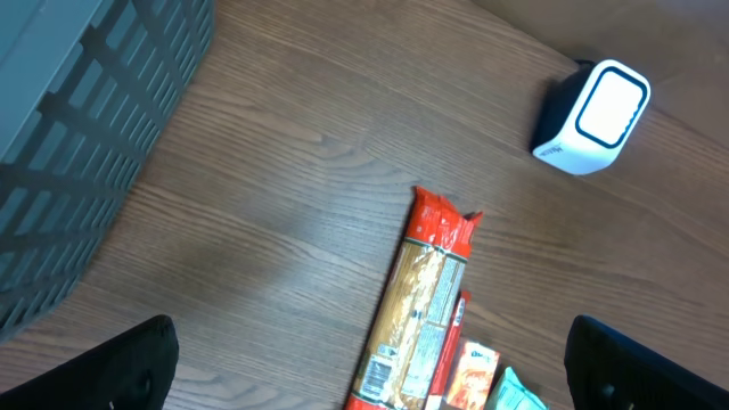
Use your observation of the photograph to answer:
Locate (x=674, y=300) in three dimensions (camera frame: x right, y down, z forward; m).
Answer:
(0.472, 0.145, 0.561)

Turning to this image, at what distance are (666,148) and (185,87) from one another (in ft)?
2.25

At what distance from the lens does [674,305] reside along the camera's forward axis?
560 mm

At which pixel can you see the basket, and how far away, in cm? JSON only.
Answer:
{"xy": [68, 160], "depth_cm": 20.5}

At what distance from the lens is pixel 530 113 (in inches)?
20.07

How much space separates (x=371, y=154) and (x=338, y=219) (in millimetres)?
88

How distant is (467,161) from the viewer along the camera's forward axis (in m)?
0.48

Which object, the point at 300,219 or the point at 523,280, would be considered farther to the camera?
the point at 523,280

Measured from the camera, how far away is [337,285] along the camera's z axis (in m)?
0.42

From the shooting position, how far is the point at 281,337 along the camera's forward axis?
0.41 metres

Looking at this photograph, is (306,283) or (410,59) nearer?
(306,283)

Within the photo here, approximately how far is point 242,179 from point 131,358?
0.34m

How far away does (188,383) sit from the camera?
1.245 feet

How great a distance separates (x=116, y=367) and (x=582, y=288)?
573 mm

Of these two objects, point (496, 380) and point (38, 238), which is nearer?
point (38, 238)

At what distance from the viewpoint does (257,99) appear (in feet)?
1.36

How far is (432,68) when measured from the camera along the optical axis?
1.554 ft

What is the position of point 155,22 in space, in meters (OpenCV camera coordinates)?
(-0.132, -0.115, 0.229)
